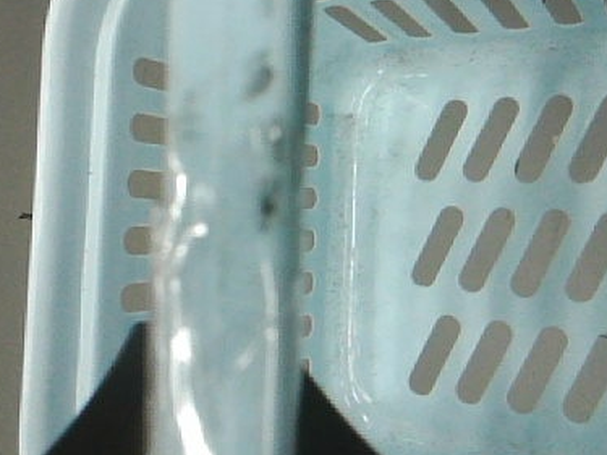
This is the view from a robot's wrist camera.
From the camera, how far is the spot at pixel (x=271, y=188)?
0.079 metres
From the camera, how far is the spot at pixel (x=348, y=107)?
0.322 metres
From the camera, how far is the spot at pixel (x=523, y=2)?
0.255 metres
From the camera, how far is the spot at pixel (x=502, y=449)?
0.299 metres
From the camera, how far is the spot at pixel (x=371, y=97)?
0.319 metres
